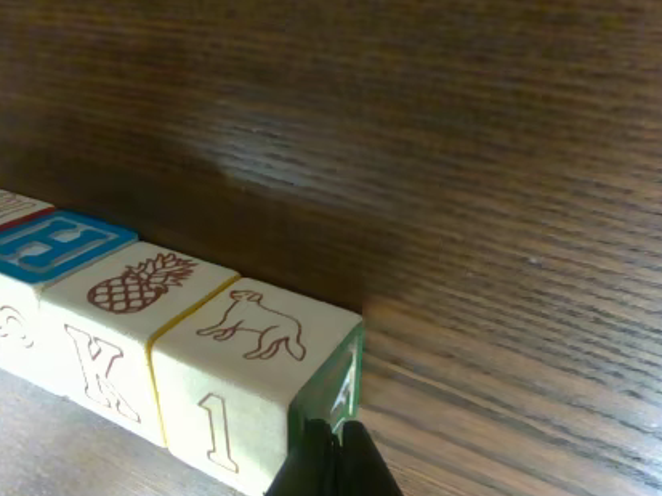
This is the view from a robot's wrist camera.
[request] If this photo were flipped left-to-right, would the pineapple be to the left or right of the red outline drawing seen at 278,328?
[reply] Right.
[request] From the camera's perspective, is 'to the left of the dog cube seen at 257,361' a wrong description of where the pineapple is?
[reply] No.
